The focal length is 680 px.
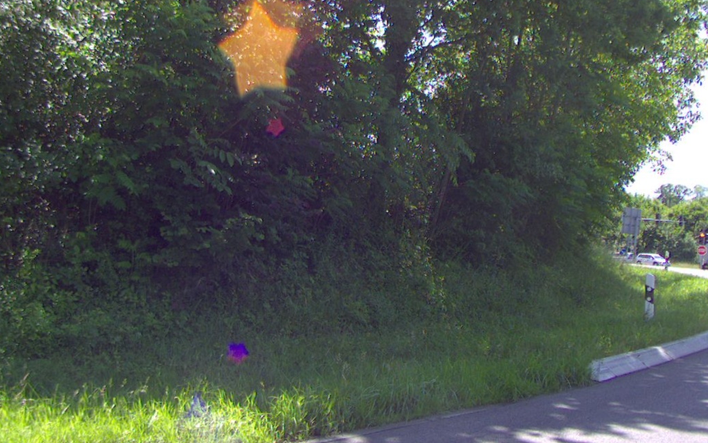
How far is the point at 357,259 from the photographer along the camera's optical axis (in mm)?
11769

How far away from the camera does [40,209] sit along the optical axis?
8.38 metres

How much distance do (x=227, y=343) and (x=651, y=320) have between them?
6559mm

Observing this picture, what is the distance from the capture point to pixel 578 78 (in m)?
15.7

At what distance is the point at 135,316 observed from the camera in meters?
7.86

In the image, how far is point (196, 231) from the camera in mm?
8684

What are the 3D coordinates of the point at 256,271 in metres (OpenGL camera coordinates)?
(-1.46, -0.72, -10.00)

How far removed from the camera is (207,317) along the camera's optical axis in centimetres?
836

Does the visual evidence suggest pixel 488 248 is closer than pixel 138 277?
No

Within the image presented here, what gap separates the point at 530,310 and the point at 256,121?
20.3 feet

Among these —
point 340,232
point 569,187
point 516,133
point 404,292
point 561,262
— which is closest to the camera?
point 404,292

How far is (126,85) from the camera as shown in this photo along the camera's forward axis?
335 inches

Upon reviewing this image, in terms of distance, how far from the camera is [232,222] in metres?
8.89

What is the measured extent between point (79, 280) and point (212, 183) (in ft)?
7.99

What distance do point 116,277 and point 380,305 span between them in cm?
419

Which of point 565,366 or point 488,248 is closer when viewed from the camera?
point 565,366

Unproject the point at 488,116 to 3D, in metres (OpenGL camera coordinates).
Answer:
(2.51, 1.92, -13.48)

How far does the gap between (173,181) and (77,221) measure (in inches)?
50.8

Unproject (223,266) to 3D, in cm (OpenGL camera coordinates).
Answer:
(-194, -63, -982)

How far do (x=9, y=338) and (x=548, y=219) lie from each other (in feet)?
48.3

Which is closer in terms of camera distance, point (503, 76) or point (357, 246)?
point (357, 246)

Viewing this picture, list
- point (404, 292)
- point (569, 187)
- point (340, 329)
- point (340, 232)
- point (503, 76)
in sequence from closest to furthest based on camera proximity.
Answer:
1. point (340, 329)
2. point (404, 292)
3. point (340, 232)
4. point (503, 76)
5. point (569, 187)

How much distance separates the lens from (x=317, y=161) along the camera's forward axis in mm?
12253
